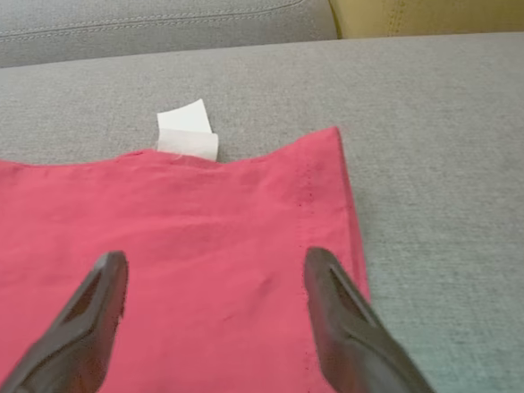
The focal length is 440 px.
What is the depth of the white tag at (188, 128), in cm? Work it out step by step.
Actual size ≈ 2.6 cm
Endpoints: (158, 128), (211, 129)
Size in pixels = √((211 − 158)² + (129 − 128)²) = 53 px
Distance = focal length × actual size / size in pixels = 440 × 2.6 / 53 = 21.6 cm
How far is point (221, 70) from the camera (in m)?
0.27
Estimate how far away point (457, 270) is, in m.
0.15
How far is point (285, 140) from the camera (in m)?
0.20
